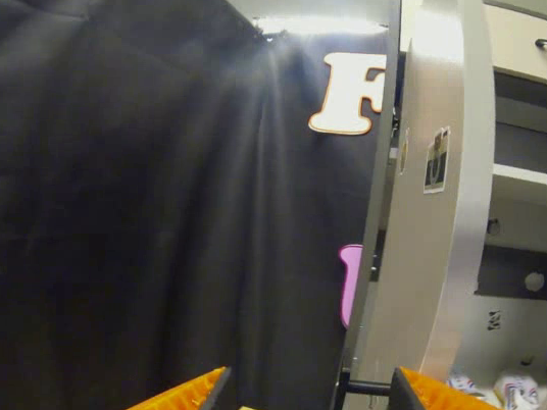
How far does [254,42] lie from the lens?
2.907ft

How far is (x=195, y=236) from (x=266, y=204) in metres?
0.204

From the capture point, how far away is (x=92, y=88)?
0.502m

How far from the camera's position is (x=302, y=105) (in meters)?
0.821

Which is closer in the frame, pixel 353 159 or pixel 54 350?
pixel 54 350

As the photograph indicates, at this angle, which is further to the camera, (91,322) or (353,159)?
(353,159)

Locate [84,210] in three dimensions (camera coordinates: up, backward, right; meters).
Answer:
(-0.005, -0.541, -0.359)

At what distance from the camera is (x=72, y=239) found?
1.714 feet

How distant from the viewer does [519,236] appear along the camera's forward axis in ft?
1.676

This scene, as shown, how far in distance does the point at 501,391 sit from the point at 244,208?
77.3 centimetres

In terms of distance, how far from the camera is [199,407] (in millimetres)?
96

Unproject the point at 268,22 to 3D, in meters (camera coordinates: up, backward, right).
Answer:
(0.684, -0.923, -0.038)

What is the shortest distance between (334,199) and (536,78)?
53.9 centimetres

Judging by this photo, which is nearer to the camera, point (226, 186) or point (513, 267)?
point (513, 267)

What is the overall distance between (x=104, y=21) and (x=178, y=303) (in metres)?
0.754

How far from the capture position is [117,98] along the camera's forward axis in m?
0.561

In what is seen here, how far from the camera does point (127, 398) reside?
60.8 cm

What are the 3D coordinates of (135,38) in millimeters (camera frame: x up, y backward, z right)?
(393, -549, -298)

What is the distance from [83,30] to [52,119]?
0.644 feet

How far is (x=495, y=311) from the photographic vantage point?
0.514 m

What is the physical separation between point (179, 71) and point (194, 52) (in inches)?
3.21
